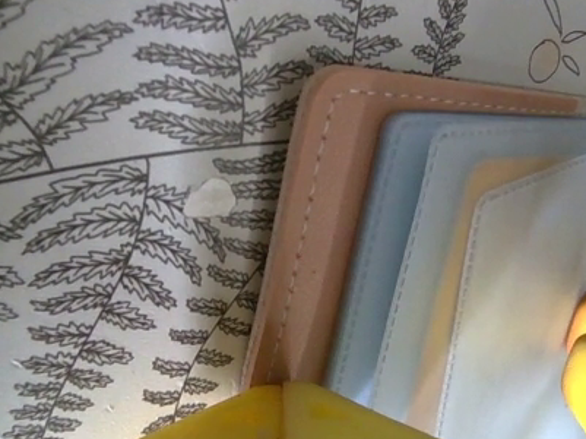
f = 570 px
gripper lateral delta to the tan-orange card located at (462, 233):
right 0.031m
the tan-orange card located at (462, 233) vertical displacement from gripper boresight, wrist camera:
up 0.023m
forward gap from fingertips along the gripper's axis to the tan-orange card located at (462, 233):
0.019m
